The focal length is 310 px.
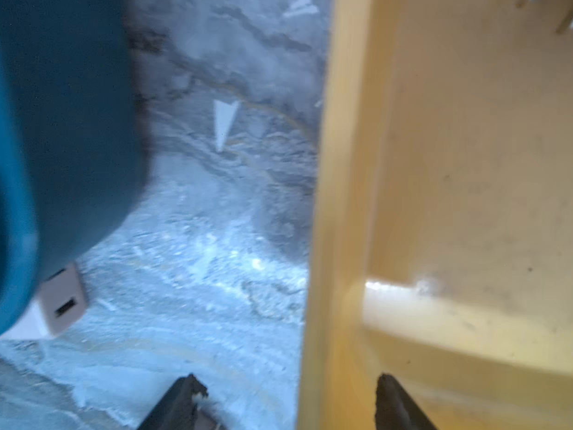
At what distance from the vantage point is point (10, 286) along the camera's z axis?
0.09 meters

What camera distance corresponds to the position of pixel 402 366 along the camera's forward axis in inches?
5.26

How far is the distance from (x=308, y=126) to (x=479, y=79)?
0.06 meters

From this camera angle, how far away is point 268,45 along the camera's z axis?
113 mm

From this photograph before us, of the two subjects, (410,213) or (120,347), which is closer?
(410,213)

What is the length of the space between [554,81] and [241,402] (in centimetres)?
18.4

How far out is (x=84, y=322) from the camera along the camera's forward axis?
171 millimetres

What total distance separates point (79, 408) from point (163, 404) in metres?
0.16

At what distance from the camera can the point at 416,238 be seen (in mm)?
120

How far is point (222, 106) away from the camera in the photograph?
0.12 m

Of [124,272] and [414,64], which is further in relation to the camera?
[124,272]

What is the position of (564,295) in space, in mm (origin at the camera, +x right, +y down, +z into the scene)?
(104, 28, 114)

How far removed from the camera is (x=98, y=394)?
186 mm

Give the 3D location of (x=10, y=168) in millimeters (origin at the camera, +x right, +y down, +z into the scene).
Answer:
(-68, -11, 78)

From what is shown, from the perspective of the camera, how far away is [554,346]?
119mm

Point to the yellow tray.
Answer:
(341, 185)

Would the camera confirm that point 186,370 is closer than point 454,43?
No

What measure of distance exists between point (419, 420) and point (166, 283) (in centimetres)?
12.2
